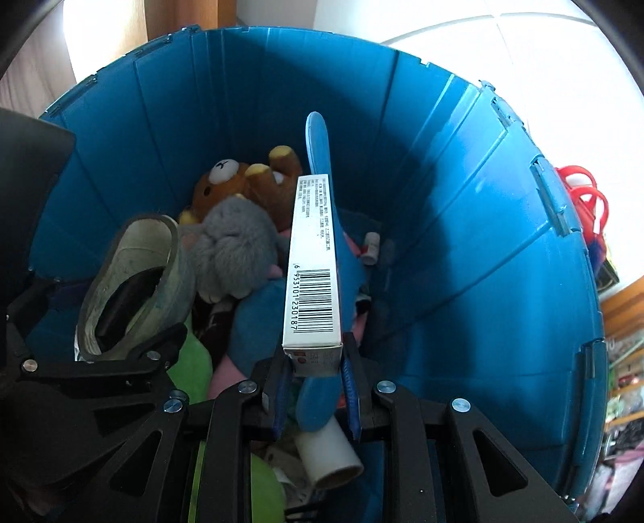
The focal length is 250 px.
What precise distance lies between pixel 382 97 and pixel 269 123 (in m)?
0.174

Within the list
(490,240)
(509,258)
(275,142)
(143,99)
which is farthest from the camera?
(275,142)

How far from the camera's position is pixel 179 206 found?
330 mm

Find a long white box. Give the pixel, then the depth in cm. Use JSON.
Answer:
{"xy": [314, 266], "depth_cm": 11.7}

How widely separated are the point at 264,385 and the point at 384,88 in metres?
0.333

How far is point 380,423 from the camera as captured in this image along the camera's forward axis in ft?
0.215

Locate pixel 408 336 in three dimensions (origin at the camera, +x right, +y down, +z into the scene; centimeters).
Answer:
(8.2, 5.6, 21.1)

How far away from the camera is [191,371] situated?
16.4cm

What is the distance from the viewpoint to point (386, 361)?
0.765 ft

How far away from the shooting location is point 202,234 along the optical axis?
0.204m

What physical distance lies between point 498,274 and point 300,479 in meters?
0.230

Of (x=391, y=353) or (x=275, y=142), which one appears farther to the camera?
(x=275, y=142)

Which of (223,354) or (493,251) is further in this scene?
(223,354)

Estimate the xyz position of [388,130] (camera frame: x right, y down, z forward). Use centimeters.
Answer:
(9.7, -19.9, 29.3)

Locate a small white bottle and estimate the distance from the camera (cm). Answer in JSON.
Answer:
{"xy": [370, 246], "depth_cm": 39.0}

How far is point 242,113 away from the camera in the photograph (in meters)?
0.317

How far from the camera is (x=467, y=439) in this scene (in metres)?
0.049

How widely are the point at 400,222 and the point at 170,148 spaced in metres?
0.346

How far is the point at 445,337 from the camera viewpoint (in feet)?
0.507
